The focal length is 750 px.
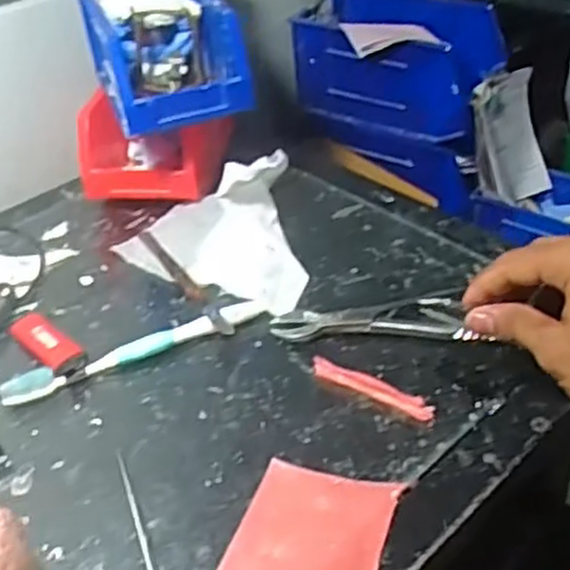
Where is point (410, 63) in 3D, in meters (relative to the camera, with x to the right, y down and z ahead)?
(0.131, -0.231, 0.776)

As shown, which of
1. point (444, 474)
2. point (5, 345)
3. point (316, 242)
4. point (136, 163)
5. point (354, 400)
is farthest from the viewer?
point (136, 163)

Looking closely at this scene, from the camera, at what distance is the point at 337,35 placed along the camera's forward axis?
796 millimetres

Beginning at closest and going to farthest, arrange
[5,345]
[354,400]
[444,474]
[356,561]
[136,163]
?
[356,561] < [444,474] < [354,400] < [5,345] < [136,163]

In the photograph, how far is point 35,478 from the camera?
1.477 ft

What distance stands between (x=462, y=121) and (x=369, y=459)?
453 millimetres

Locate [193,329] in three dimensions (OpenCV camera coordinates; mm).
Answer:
(-63, 30, 526)

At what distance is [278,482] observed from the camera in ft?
1.409

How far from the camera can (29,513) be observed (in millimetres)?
432

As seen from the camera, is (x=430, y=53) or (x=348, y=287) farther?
(x=430, y=53)

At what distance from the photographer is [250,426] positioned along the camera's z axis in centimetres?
46.8

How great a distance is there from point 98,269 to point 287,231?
0.505 feet

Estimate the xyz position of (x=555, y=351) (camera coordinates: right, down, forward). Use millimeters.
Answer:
(139, 34, 385)

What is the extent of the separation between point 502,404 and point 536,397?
0.022m

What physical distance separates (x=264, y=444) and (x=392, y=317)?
0.134m

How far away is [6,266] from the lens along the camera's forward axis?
2.048 ft

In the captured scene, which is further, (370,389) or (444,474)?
(370,389)

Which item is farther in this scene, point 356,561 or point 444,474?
point 444,474

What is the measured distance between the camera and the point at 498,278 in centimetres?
41.8

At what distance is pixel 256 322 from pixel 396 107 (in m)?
0.385

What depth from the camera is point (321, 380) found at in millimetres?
492

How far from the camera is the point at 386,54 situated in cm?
78.4

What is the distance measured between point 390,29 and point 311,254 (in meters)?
0.325
